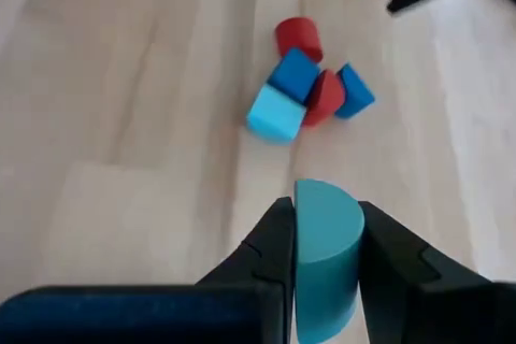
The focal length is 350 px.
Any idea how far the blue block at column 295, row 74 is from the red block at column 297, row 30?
It's about 4.8 centimeters.
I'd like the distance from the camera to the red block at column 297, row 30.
28.5 centimeters from the camera.
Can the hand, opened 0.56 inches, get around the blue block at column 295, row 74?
no
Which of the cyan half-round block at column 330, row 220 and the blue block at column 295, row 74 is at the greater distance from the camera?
Looks like the blue block.
